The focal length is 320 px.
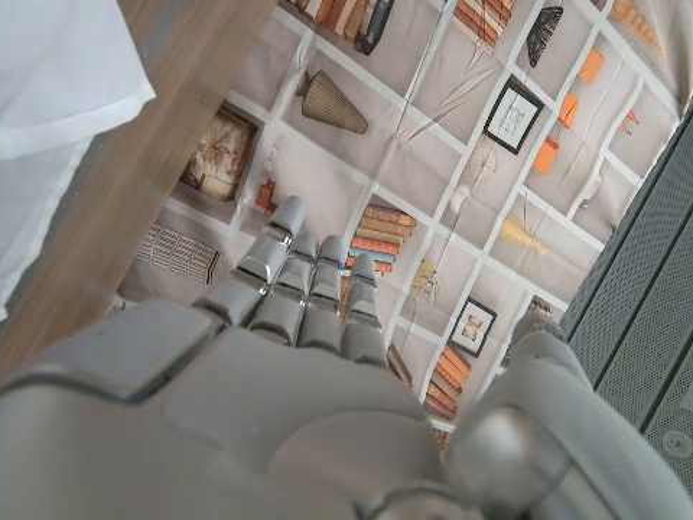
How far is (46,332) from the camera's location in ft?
1.266

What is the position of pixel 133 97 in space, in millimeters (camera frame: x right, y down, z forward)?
(-140, -99, 224)

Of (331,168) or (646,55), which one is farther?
(646,55)

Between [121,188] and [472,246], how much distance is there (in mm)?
612

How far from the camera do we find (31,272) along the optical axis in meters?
0.297

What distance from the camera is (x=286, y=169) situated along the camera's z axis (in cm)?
58.1

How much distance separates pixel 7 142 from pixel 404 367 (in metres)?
0.676

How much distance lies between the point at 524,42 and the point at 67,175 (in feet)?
2.481

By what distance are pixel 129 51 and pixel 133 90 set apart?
0.021 m

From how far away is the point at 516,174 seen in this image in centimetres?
67.4

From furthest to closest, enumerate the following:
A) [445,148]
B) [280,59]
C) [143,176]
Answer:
[445,148]
[280,59]
[143,176]

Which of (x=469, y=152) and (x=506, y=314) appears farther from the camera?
(x=506, y=314)

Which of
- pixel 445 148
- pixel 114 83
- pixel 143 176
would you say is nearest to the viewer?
pixel 114 83

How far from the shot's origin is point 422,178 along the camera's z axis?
0.637m

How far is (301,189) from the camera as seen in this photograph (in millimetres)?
592

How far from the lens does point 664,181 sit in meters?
1.366

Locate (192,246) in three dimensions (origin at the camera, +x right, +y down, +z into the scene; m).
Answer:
(-0.265, -0.021, 0.572)

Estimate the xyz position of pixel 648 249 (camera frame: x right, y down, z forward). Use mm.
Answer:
(1286, -42, 1297)

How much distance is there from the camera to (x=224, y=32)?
0.410 meters

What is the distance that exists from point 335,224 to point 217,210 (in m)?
0.209

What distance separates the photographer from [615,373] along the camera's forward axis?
1184 millimetres

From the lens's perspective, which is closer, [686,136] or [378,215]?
[378,215]

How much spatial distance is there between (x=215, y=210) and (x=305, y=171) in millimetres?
167
